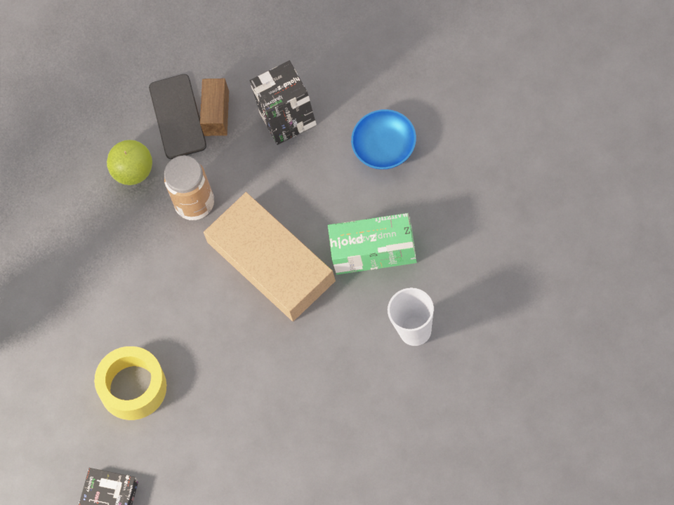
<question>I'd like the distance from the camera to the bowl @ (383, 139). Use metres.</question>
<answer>4.86 m</answer>
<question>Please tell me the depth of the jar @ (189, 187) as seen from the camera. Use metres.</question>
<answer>4.73 m</answer>
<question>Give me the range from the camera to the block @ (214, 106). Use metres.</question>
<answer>4.86 m</answer>
